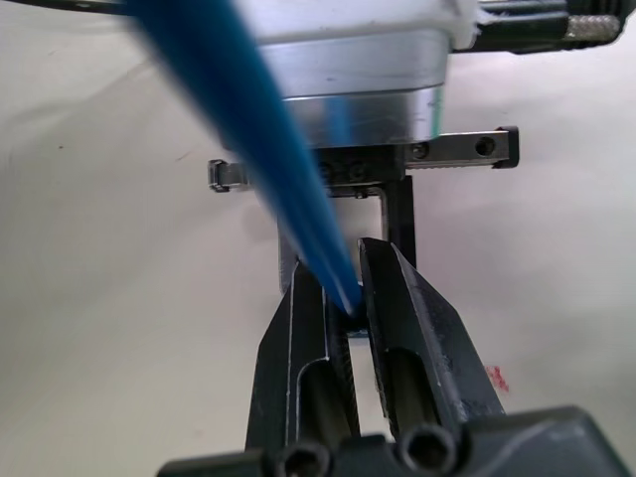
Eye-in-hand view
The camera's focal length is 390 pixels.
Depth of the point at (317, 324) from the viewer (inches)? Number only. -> 2.8
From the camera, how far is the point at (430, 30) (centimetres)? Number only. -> 7.3
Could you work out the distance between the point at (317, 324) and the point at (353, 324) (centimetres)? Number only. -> 0.9
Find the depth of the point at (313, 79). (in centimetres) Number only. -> 7.3
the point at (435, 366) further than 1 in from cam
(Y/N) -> Y
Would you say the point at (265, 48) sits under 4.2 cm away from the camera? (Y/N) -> N
